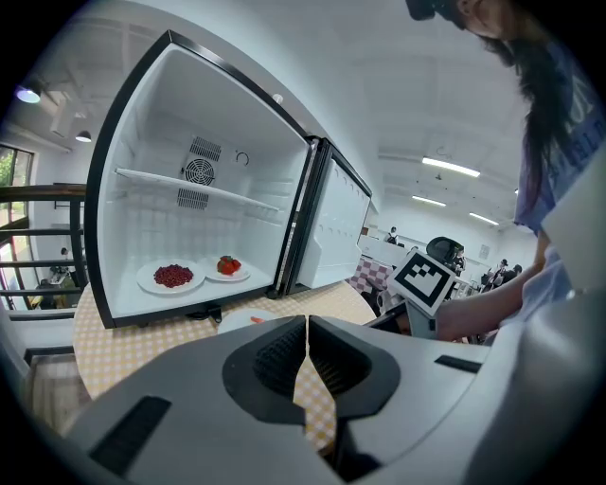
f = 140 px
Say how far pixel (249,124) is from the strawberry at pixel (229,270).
A string stretched from pixel (249,124) to the strawberry at pixel (229,270) would measure 0.381 metres.

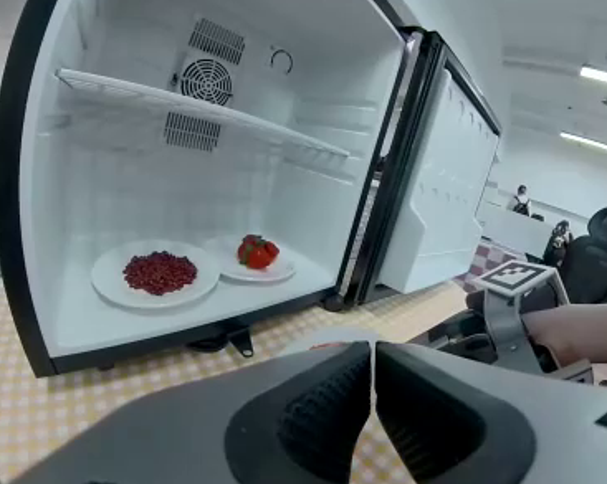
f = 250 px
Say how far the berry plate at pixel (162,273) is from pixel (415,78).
A string stretched from the berry plate at pixel (162,273) to pixel (415,78) would measure 0.438 metres.

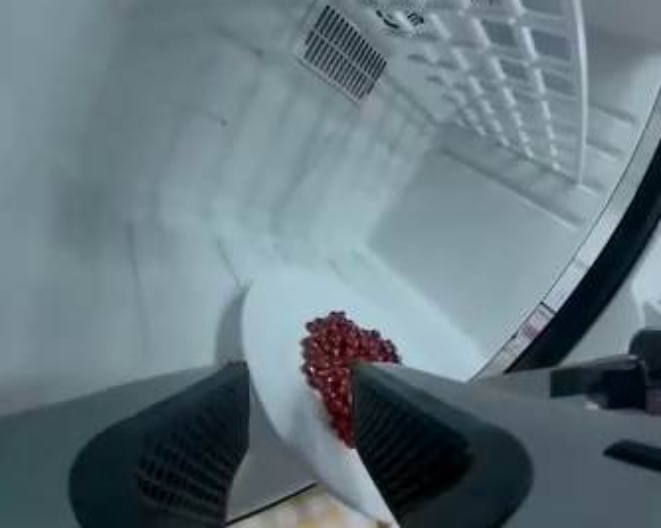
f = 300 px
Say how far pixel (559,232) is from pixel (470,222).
A string stretched from pixel (559,232) to pixel (470,222) would measure 0.095 metres.

